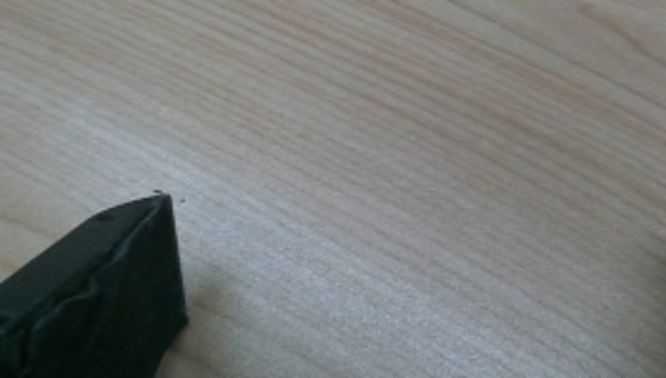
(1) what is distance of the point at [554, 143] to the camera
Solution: approx. 10.8 centimetres
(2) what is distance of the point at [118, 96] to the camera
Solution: approx. 12.3 centimetres
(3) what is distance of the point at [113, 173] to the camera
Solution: approx. 11.4 centimetres
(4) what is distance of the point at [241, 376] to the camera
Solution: approx. 9.5 centimetres
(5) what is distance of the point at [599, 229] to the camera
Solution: approx. 10.0 centimetres
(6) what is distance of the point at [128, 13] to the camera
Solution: approx. 13.3 centimetres
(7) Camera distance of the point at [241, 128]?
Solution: approx. 11.6 centimetres
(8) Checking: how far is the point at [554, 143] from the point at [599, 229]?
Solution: approx. 2.0 centimetres
